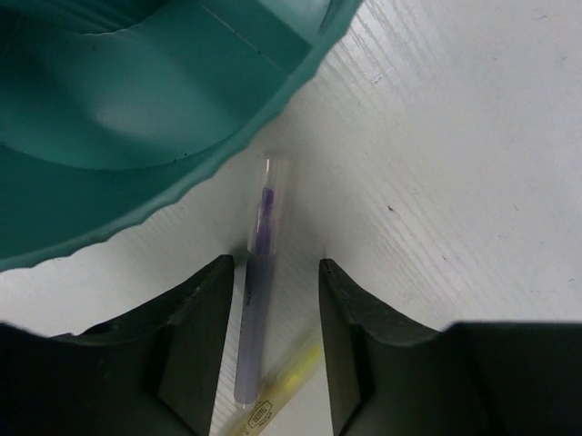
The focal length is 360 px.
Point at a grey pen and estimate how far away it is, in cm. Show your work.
Pixel: (261, 247)
Endpoints: (246, 279), (272, 282)
Size in the image = sqrt((272 - 246)^2 + (282 - 279)^2) = 26 px
Physical size: about 1.1 cm
Distance = focal length * physical size / size in the image = 360 * 1.1 / 26 = 15.2 cm
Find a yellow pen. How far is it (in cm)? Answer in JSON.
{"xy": [277, 394], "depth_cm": 17.0}
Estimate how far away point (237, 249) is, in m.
0.148
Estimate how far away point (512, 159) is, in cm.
13.8
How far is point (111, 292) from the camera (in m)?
0.154
